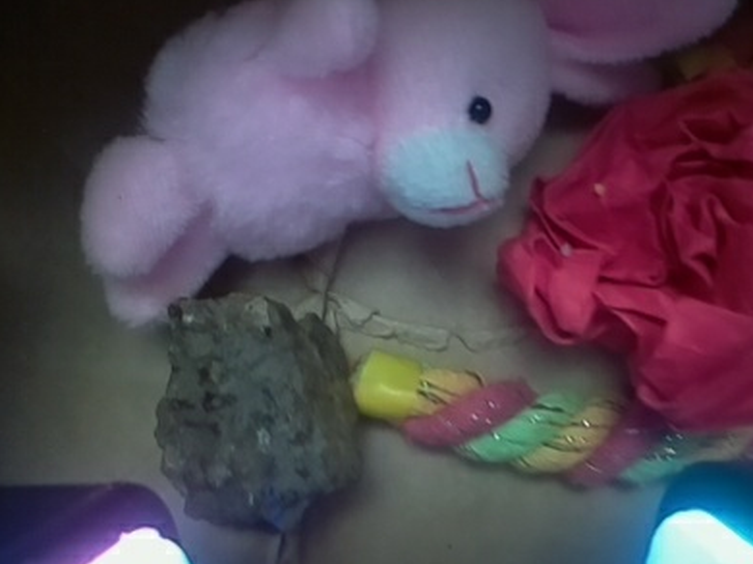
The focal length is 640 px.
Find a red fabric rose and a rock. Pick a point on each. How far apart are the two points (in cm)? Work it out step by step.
Red fabric rose: at (690, 253), depth ~ 9.7 cm
Rock: at (257, 414), depth ~ 9.7 cm
Difference across the image ~ 7.1 cm
Depth difference = 9.7 - 9.7 = 0.0 cm
Straight-line distance = sqrt(difference across the image**2 + depth difference**2) = sqrt(7.1**2 + 0.0**2) = 7.1 cm
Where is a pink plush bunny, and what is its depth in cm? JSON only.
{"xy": [331, 116], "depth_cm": 8.9}
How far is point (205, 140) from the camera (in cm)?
8.9
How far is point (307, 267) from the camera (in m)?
0.125
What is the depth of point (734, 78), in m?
0.103
